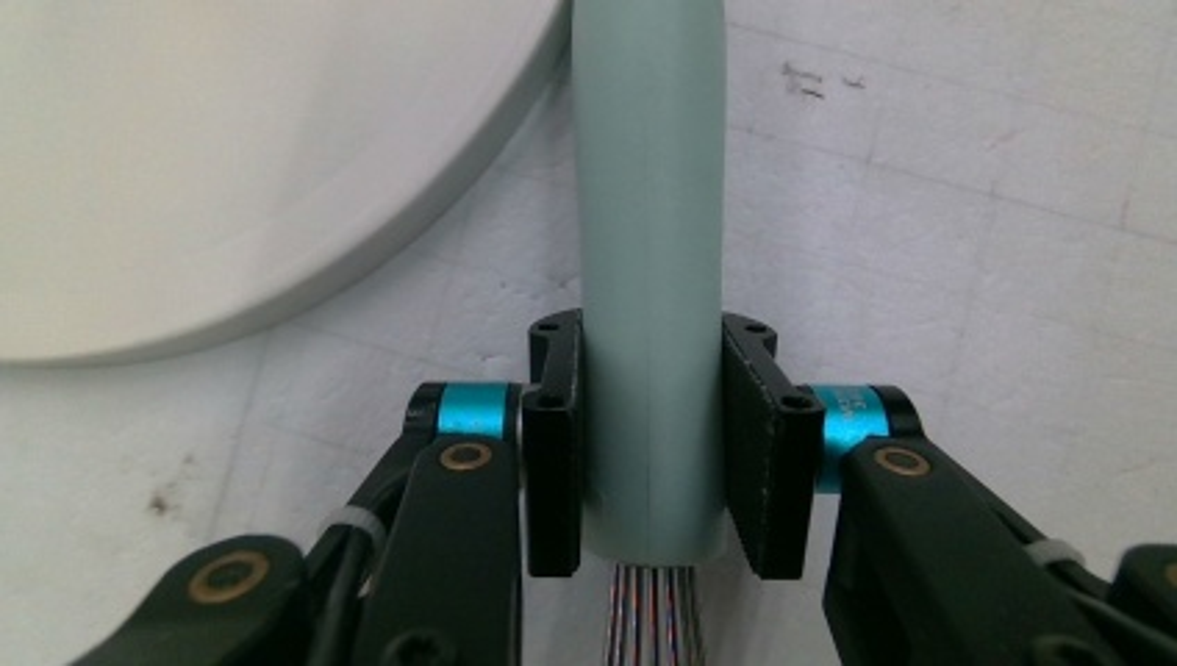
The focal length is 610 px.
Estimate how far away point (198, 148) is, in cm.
10.8
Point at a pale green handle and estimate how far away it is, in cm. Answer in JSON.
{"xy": [648, 43], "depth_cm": 7.9}
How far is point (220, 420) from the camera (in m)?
0.116
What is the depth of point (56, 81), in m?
0.109
